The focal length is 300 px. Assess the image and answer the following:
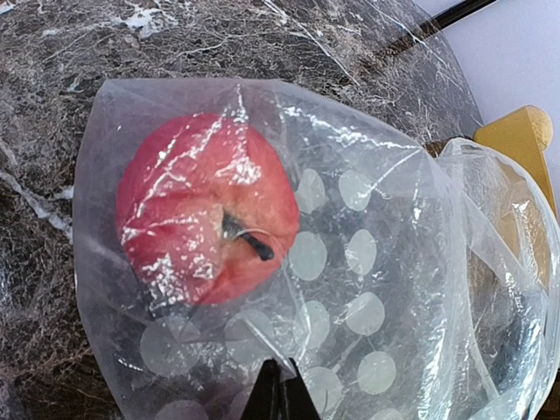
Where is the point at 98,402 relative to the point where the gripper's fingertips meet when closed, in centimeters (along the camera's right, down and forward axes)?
(-7.8, 3.0, 0.5)

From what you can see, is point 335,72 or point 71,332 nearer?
point 71,332

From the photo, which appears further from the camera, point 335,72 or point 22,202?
point 335,72

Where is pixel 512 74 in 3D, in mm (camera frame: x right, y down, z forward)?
(589, -335, 518)

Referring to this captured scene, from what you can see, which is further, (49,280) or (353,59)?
(353,59)

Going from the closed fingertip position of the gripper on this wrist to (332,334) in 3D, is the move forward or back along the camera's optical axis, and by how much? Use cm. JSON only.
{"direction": "forward", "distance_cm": 8.0}

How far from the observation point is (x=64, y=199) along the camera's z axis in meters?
0.109

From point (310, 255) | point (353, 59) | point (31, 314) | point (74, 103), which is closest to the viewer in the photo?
point (31, 314)

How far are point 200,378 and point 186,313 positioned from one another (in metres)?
0.032

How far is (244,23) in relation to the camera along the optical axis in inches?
7.41

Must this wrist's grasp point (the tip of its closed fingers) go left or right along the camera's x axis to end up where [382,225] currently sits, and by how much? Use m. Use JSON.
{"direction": "right", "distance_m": 0.082}

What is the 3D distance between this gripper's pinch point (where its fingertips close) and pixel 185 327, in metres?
0.051

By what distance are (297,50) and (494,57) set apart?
2.235 feet

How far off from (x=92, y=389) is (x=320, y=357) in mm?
125

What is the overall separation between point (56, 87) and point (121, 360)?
0.131 meters

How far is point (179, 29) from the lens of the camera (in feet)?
0.514

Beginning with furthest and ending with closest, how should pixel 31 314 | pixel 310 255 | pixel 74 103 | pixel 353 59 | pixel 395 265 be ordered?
1. pixel 353 59
2. pixel 395 265
3. pixel 310 255
4. pixel 74 103
5. pixel 31 314

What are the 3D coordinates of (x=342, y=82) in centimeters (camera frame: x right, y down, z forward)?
(6.0, -11.0, 23.7)

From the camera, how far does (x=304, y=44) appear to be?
22.0cm

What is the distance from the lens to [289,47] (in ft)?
0.684

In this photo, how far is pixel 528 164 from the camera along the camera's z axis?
1.110ft

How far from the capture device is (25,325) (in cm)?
8.8

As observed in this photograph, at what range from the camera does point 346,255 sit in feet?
0.630

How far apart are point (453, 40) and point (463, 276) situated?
0.692 m

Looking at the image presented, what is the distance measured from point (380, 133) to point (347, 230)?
0.105 m

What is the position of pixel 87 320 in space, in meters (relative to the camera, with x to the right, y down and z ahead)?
(-0.078, 0.046, 0.104)

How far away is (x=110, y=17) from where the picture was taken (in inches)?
5.19
